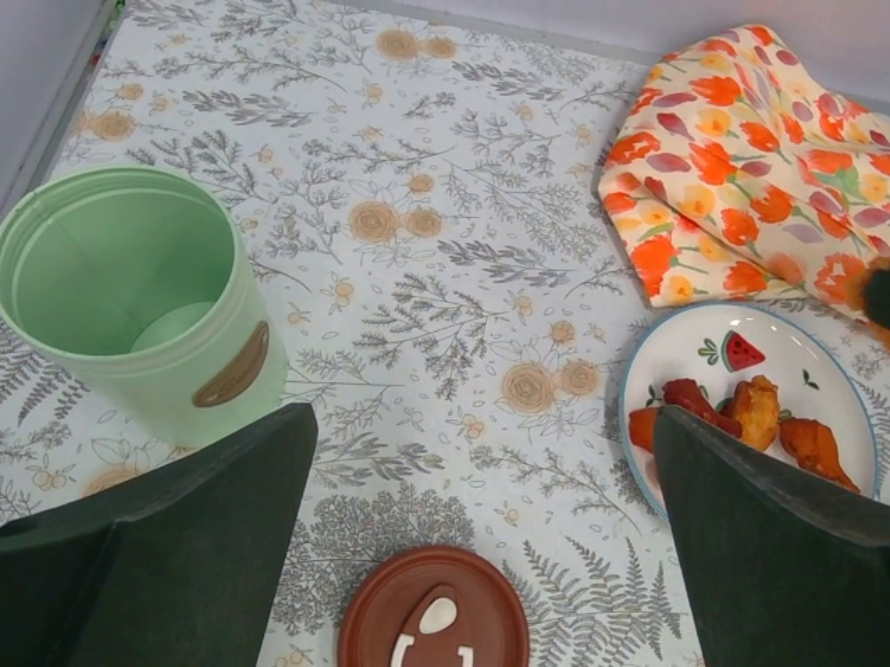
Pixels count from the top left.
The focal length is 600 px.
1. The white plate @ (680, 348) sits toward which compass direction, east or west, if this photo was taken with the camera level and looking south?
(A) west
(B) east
(A) west
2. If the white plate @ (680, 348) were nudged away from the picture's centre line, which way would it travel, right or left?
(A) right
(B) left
(A) right
